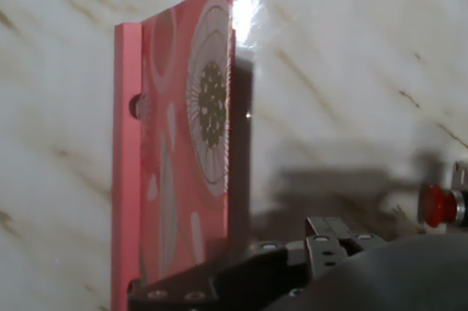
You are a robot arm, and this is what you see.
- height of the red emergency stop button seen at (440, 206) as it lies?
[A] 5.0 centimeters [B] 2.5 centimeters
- [A]
